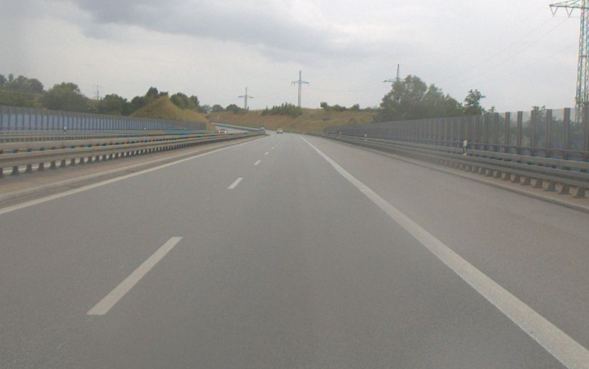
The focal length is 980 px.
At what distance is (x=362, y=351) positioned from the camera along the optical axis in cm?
690

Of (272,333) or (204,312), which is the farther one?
(204,312)

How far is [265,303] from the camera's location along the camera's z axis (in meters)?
8.69

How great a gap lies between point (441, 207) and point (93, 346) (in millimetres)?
13985

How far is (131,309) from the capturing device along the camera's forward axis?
8406 mm

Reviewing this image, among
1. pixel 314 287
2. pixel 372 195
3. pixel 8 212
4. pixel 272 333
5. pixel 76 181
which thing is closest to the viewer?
pixel 272 333

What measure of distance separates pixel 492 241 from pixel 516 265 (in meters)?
2.70

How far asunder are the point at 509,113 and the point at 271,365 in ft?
103

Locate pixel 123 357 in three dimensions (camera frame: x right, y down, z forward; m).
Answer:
(-1.16, 1.11, 6.72)

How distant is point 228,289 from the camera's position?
31.2ft

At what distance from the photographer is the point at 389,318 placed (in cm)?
818

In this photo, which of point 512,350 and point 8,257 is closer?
point 512,350

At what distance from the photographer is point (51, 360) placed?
263 inches

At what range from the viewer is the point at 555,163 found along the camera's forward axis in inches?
1007

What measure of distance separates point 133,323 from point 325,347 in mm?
1707

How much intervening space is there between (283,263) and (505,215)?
26.2 feet

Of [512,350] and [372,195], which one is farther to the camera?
[372,195]

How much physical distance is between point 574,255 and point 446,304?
4.26 metres

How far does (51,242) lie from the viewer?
13339 mm

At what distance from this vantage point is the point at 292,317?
8122 mm

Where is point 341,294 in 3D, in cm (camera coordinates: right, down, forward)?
(45, 98, 932)

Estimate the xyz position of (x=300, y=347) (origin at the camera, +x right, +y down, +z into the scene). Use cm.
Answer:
(4, 111, 708)

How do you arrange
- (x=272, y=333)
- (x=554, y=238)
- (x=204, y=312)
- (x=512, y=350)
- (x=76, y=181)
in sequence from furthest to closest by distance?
1. (x=76, y=181)
2. (x=554, y=238)
3. (x=204, y=312)
4. (x=272, y=333)
5. (x=512, y=350)
